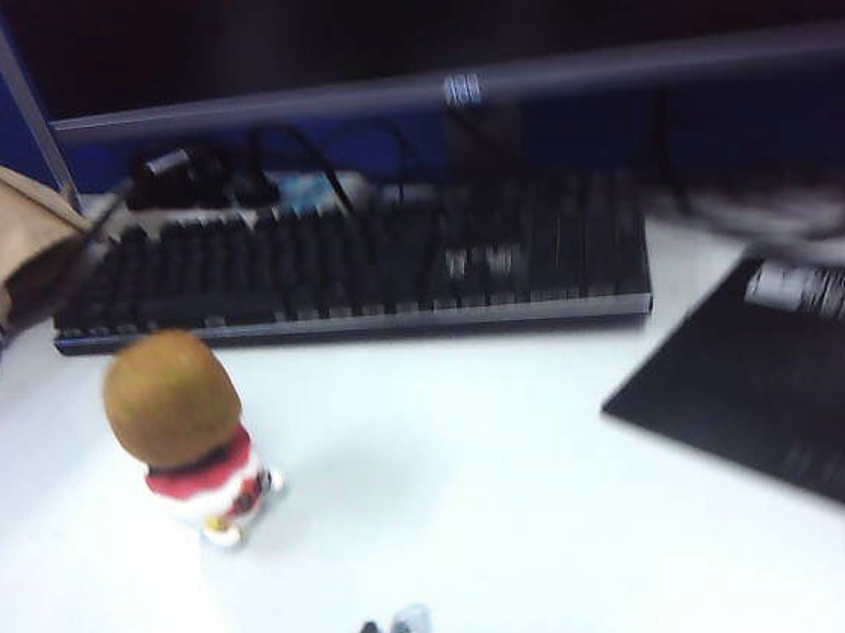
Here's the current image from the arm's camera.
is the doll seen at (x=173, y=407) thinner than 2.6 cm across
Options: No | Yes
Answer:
No
